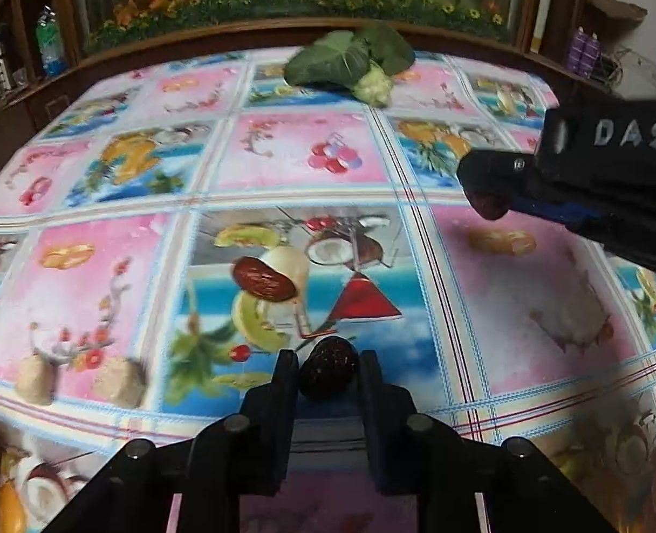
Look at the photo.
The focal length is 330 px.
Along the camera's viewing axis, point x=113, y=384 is 11.2cm out.
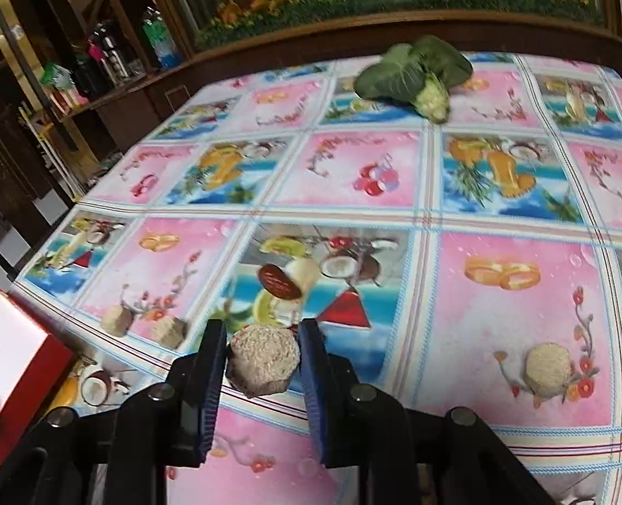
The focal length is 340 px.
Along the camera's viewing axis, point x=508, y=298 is 17.9cm out.
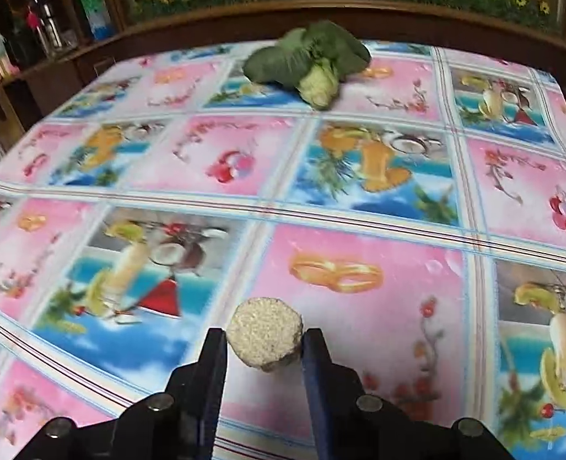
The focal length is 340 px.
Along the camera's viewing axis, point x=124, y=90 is 47.0cm out.
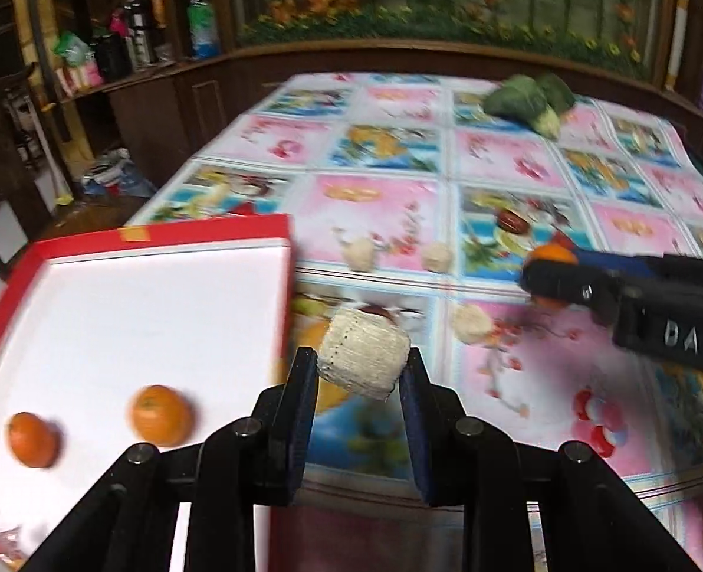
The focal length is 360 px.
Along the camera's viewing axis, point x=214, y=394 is 18.6cm out.
